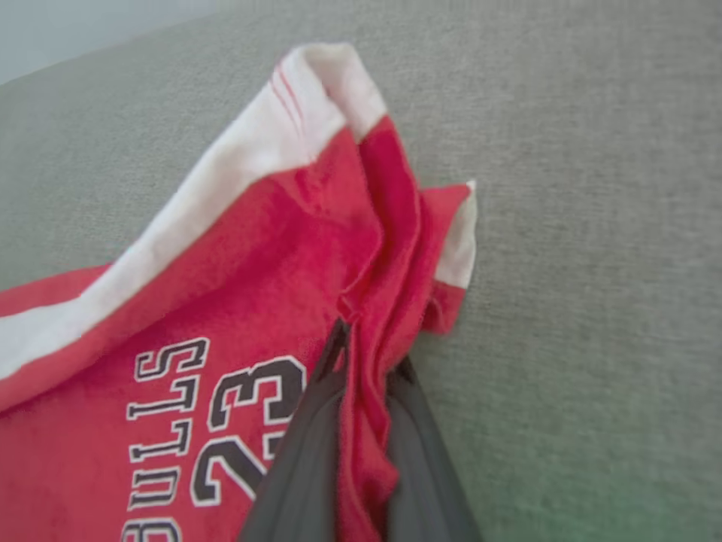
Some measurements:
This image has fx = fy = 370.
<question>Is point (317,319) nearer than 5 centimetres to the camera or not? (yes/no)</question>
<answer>No.</answer>
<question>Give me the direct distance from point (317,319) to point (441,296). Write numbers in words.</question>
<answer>Four centimetres.</answer>
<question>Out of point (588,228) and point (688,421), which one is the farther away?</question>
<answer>Point (588,228).</answer>
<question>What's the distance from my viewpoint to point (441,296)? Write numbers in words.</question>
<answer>Ten centimetres.</answer>
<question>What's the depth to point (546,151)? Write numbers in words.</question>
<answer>Eleven centimetres.</answer>
